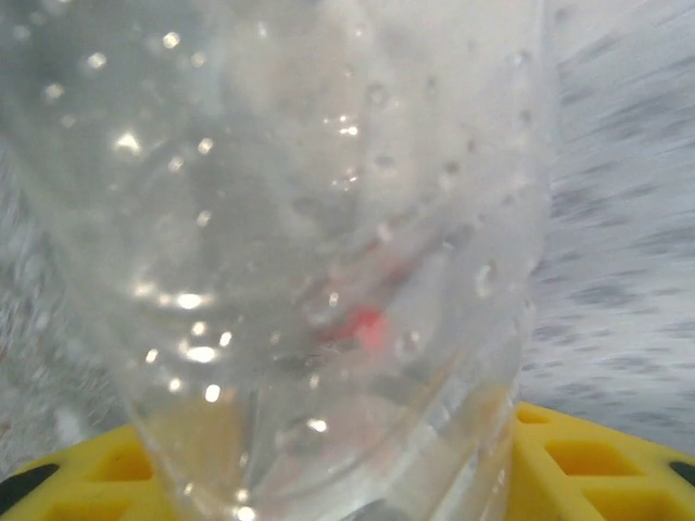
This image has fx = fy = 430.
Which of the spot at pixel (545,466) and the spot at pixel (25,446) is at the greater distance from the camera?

the spot at pixel (25,446)

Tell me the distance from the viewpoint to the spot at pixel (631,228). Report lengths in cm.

approximately 34.3 centimeters

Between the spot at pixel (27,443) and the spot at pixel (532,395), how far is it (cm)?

approximately 55.7 centimeters

